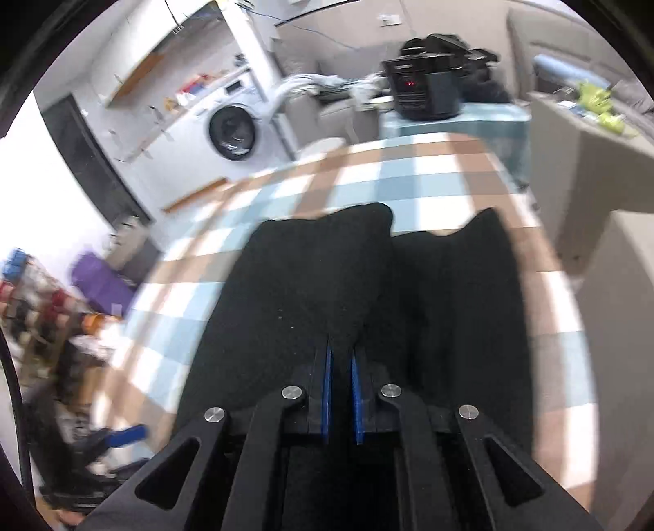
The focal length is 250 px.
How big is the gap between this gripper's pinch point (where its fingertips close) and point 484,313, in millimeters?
125

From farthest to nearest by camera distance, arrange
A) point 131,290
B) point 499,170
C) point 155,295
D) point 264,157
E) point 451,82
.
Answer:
1. point 264,157
2. point 131,290
3. point 451,82
4. point 155,295
5. point 499,170

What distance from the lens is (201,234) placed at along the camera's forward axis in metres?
0.514

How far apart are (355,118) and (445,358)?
166.1 cm

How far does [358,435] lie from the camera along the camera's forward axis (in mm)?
65

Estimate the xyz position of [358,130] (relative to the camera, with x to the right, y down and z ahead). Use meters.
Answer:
(0.138, -0.999, 1.453)

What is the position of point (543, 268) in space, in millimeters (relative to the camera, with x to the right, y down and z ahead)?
(216, -13, 198)

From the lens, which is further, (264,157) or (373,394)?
(264,157)

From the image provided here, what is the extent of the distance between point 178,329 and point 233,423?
33.5 cm

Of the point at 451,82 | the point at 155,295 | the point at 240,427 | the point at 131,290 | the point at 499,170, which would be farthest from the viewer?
the point at 131,290

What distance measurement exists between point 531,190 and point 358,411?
3.145 ft

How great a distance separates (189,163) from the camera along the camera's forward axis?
2051 millimetres

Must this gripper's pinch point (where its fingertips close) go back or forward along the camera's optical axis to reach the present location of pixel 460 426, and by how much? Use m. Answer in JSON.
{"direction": "back", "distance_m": 0.070}

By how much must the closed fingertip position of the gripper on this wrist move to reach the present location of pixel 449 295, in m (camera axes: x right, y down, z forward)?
(0.095, -0.024, 0.071)

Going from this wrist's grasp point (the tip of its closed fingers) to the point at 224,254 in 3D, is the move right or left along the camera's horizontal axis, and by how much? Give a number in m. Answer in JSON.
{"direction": "left", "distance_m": 0.201}

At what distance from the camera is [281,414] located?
6.8 cm

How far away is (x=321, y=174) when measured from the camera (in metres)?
0.497

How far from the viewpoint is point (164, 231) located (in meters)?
2.159

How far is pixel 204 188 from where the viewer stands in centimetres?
230.4

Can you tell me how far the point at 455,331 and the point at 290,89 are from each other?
1.826 meters

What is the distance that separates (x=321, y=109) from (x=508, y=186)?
163.5 cm

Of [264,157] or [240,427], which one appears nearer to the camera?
[240,427]

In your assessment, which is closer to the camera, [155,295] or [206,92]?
[155,295]

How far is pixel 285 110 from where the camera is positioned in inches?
57.41

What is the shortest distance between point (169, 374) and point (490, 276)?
15.66 inches

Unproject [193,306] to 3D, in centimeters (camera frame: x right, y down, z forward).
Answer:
(-22.7, 4.1, 34.7)

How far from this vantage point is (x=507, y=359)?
0.148m
